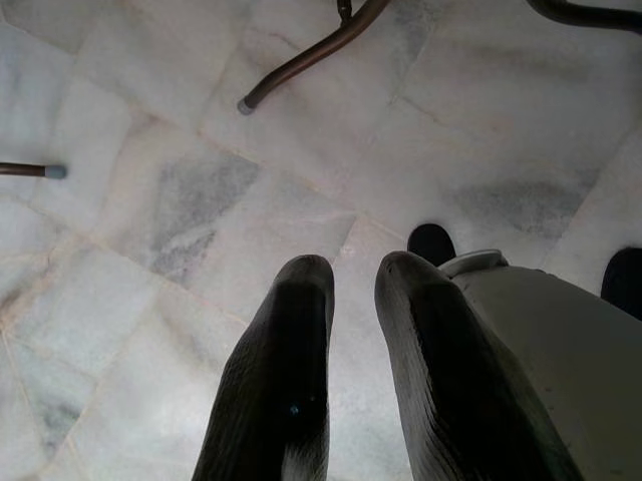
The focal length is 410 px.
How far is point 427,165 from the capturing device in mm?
622

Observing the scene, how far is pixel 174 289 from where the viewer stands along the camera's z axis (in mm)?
685

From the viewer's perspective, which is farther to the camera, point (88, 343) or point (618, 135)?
point (88, 343)

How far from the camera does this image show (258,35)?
2.160 ft

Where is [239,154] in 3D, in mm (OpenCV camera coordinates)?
(-140, -137, 665)

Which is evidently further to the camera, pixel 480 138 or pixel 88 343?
pixel 88 343

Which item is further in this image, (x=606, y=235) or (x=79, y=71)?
(x=79, y=71)

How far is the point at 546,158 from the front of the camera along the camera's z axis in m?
0.60

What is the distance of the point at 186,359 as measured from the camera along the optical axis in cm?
68.2

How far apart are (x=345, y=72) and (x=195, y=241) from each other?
0.36 meters

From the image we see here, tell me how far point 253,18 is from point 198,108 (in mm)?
171

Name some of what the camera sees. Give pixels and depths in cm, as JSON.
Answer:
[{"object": "tiled floor", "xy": [150, 180], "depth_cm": 69.6}]

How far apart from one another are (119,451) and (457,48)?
0.87 meters

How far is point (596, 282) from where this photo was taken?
58.1 cm

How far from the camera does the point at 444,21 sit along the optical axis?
616 mm

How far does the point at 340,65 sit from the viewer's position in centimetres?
63.8

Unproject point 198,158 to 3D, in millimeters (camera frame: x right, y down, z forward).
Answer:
(-212, -133, 679)

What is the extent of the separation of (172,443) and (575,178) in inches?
30.35
